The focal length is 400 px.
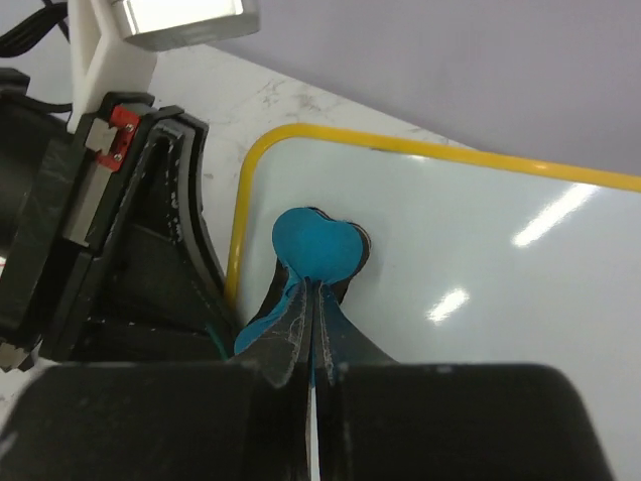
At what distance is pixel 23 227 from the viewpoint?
124mm

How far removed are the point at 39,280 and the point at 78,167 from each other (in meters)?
0.041

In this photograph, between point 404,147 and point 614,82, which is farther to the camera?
point 614,82

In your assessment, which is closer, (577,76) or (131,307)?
(131,307)

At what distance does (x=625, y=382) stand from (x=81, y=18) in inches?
9.23

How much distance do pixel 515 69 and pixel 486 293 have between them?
0.261m

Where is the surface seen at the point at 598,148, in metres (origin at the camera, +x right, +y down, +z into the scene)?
(0.253, -0.083, 0.356)

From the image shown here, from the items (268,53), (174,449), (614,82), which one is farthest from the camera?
(268,53)

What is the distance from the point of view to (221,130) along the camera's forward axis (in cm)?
44.0

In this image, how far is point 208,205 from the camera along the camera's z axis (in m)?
0.388

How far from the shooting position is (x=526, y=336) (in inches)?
6.55

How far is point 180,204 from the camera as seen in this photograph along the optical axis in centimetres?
14.1

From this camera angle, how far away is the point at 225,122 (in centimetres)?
44.7

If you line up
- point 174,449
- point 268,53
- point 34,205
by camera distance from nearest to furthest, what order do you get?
point 174,449, point 34,205, point 268,53

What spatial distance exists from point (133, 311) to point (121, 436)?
139 mm

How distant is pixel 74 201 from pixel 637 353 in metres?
0.220

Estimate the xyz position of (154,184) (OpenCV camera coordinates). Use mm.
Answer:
(-59, -20, 141)

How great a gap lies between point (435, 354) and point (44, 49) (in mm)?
566

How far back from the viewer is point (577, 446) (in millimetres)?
31

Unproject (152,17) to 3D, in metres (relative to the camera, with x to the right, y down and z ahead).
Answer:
(-0.051, -0.068, 0.119)

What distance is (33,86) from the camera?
45.0cm

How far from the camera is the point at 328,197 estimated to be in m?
0.174
